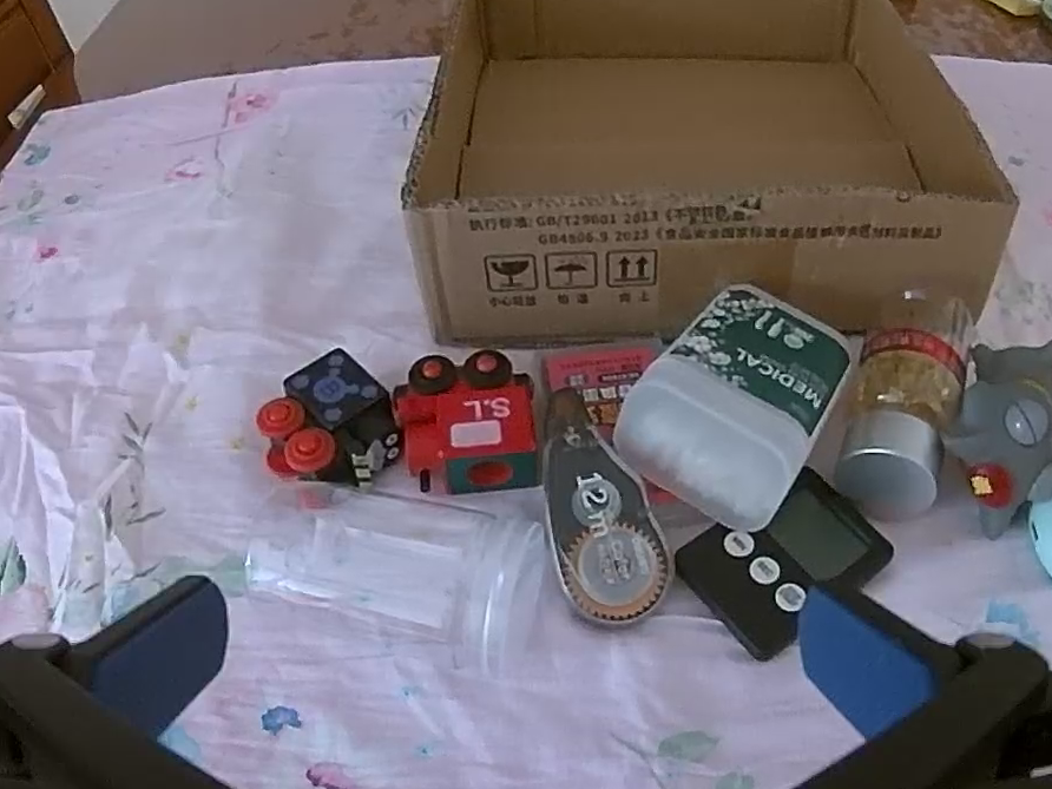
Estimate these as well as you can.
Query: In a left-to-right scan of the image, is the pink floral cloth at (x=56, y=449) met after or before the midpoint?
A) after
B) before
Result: B
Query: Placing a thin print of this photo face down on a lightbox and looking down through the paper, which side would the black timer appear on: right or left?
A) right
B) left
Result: B
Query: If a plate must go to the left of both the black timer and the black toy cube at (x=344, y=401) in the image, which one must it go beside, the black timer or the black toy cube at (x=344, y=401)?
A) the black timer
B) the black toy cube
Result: B
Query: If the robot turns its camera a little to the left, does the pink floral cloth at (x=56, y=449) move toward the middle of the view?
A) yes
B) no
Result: A
